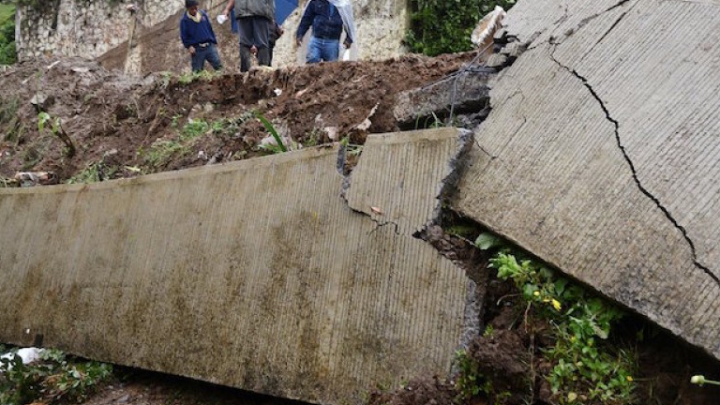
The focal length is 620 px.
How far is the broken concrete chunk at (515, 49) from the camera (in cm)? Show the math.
Endpoints: (508, 57), (526, 43)
True size ≈ 11.4 cm
Size in pixels = √((526 − 508)² + (57 − 43)²) = 23 px
Distance from the camera = focal length × true size ÷ size in pixels = 620 × 11.4 ÷ 23 = 307.3 cm
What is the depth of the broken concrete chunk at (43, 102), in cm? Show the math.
Endpoints: (30, 102), (54, 102)
True size ≈ 27.0 cm
Size in pixels = 54 − 30 = 24 px
Distance from the camera = focal length × true size ÷ size in pixels = 620 × 27.0 ÷ 24 = 697.5 cm
